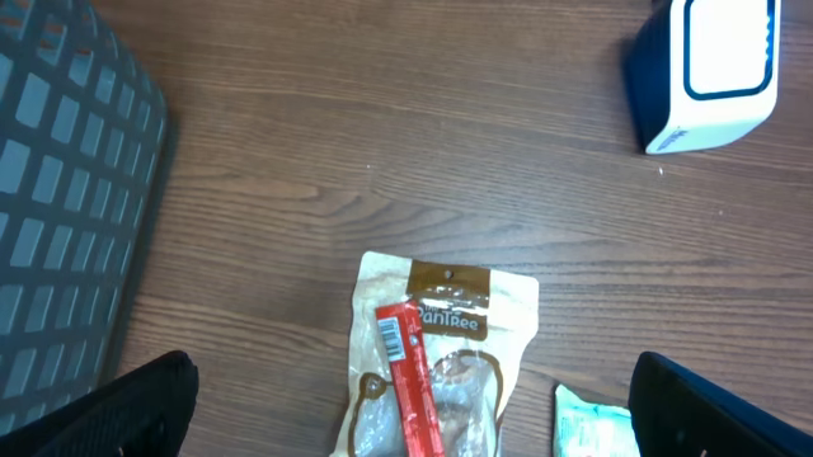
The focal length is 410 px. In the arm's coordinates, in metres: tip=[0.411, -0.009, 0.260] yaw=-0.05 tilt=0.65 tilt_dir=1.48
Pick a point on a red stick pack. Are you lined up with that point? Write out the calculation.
Red stick pack: pixel (399, 317)
Where the gripper would land if it went straight down: (397, 331)
Error right in the picture ≈ 0.001 m
Error up in the picture ≈ 0.010 m
Picture right, in the arm's axes = (cos(yaw), sin(yaw)) = (cos(-0.05), sin(-0.05)) = (0.999, -0.050)
Picture up, in the arm's axes = (-sin(yaw), cos(yaw)) = (0.050, 0.999)
Move = error right × picture right + error up × picture up = 0.001 × (0.999, -0.050) + 0.010 × (0.050, 0.999) = (0.001, 0.010) m
New position = tip + move = (0.411, -0.009) + (0.001, 0.010) = (0.412, 0.001) m
Length of the move = √(0.001² + 0.010²) = 0.010 m
Lined up (within 0.02 m)? 0.010 < 0.02, so yes
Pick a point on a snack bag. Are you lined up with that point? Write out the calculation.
Snack bag: pixel (478, 302)
Where the gripper would land if it went straight down: (397, 331)
Error right in the picture ≈ 0.066 m
Error up in the picture ≈ 0.022 m
Picture right, in the arm's axes = (cos(yaw), sin(yaw)) = (cos(-0.05), sin(-0.05)) = (0.999, -0.050)
Picture up, in the arm's axes = (-sin(yaw), cos(yaw)) = (0.050, 0.999)
Move = error right × picture right + error up × picture up = 0.066 × (0.999, -0.050) + 0.022 × (0.050, 0.999) = (0.067, 0.019) m
New position = tip + move = (0.411, -0.009) + (0.067, 0.019) = (0.478, 0.010) m
Length of the move = √(0.067² + 0.019²) = 0.070 m
Lined up (within 0.02 m)? 0.070 ≥ 0.02, so no
